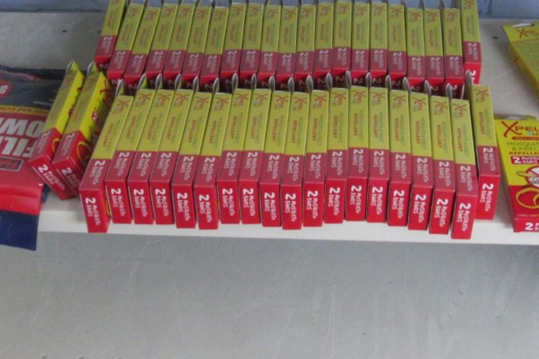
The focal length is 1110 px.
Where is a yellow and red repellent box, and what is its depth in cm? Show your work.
Position in the image: (463, 169)
Opposite edges: (462, 99), (465, 240)
Span in the image = sqrt((465 - 462)^2 + (240 - 99)^2) = 141 px
True span: about 13.3 cm
Distance = focal length * true span / span in the image = 1110 * 13.3 / 141 = 104.7 cm
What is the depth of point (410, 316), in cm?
131.2
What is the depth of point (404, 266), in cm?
139.4
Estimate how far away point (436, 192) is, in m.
1.020
